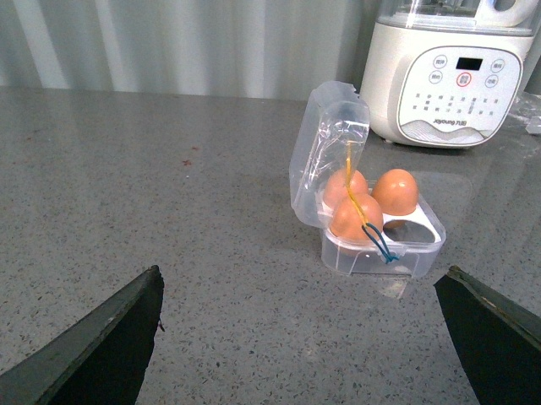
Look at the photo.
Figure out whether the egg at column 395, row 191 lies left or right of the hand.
right
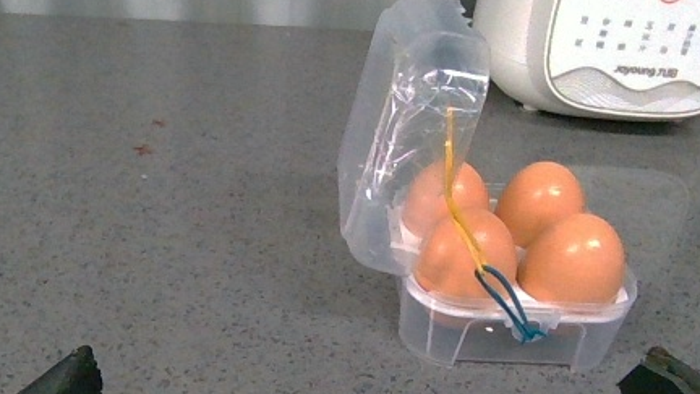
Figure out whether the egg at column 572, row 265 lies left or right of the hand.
right
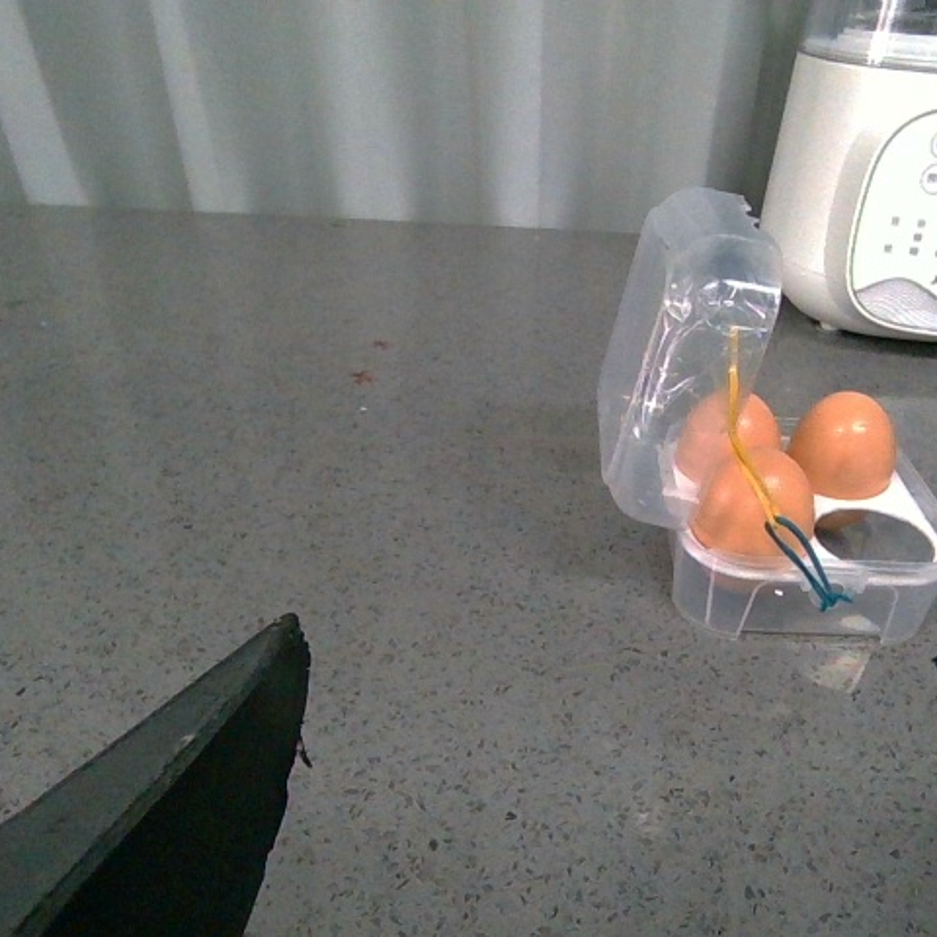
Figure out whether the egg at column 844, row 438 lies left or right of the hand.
right
